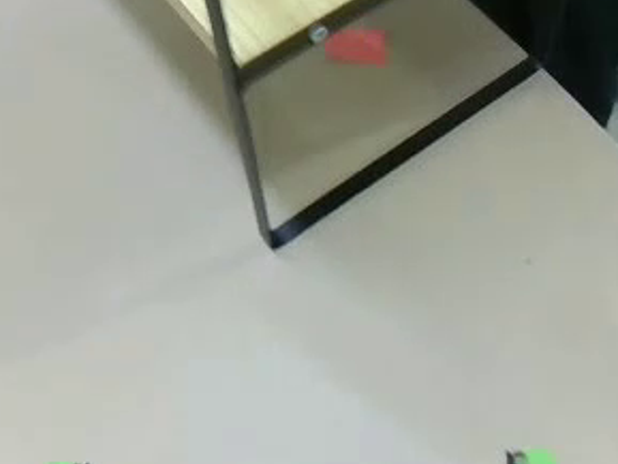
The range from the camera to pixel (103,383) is 40.0 centimetres.
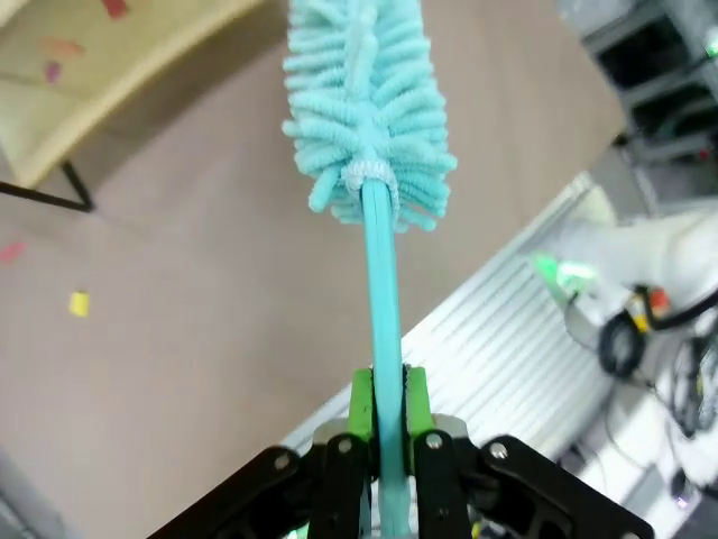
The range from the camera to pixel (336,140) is 14.4 centimetres.
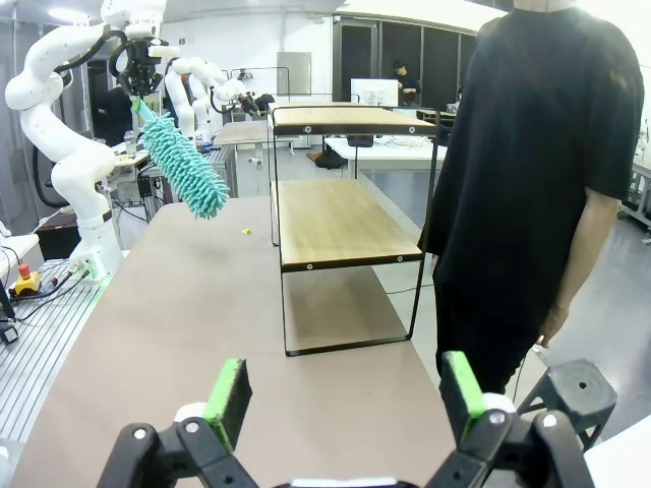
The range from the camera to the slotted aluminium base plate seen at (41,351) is 76.0 centimetres.
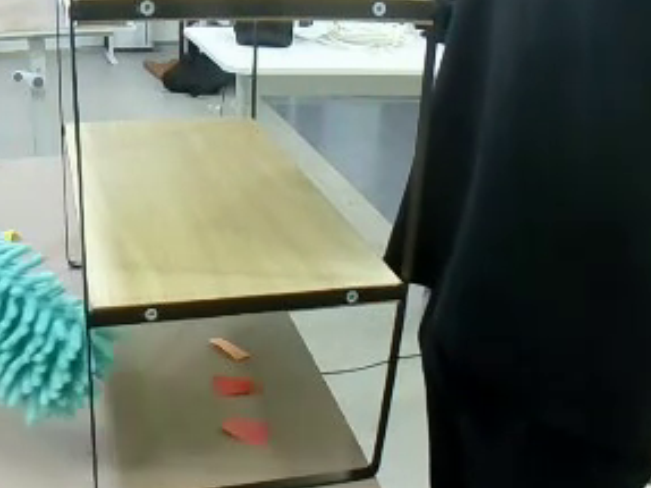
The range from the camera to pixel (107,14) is 39.4 centimetres.
